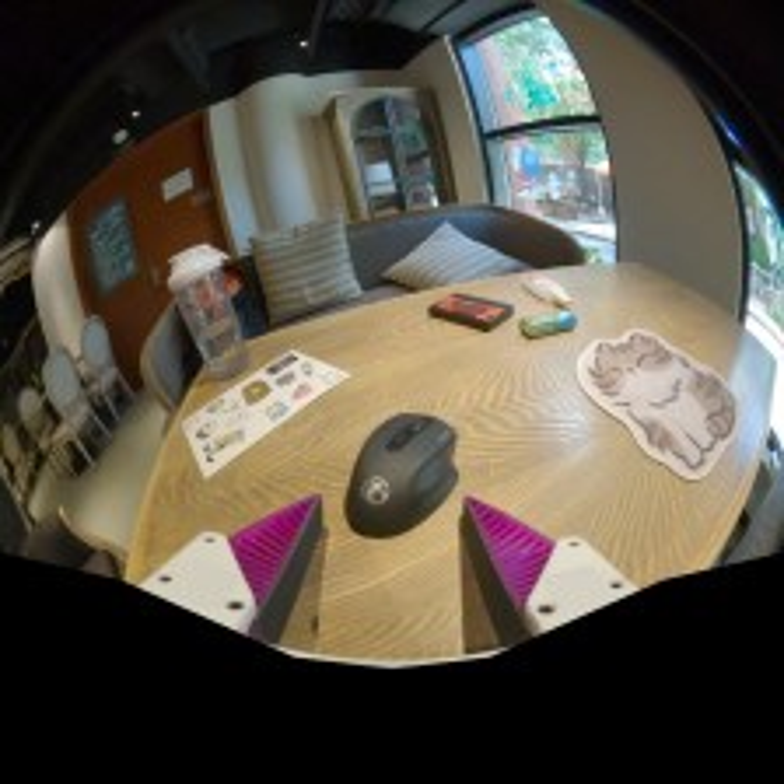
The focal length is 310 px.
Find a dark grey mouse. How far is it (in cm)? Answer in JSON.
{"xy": [404, 470], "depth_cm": 21.3}
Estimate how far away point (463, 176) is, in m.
1.907
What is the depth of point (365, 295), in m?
1.321
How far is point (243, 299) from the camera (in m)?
1.117
